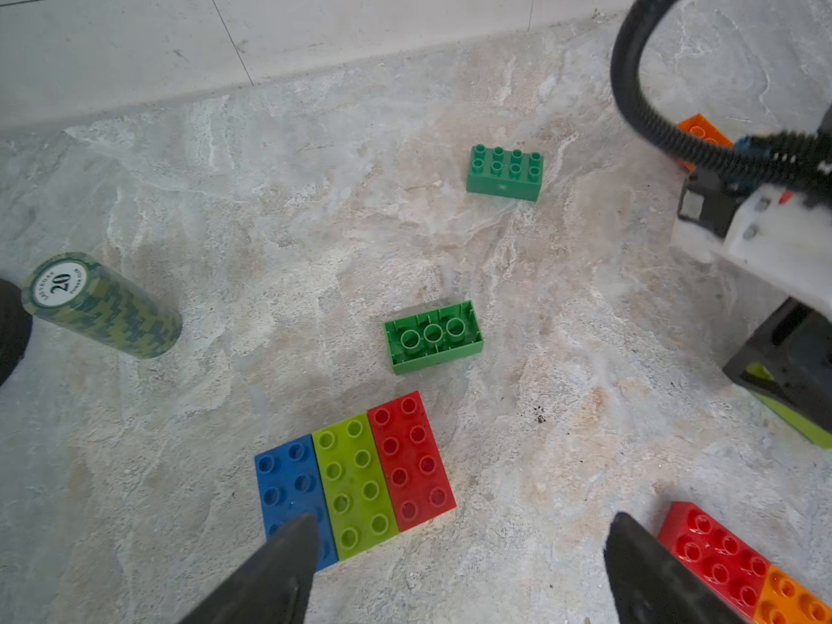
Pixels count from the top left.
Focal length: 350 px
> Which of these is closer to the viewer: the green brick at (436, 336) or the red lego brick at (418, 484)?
The red lego brick, it seems.
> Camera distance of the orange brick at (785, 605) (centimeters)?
It's 18.6 cm away.
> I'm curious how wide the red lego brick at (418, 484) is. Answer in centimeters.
That'd be about 3.0 cm.
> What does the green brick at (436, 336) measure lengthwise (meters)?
It measures roughly 0.062 m.
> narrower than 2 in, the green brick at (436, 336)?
yes
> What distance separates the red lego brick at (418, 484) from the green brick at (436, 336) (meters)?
It's about 0.094 m.
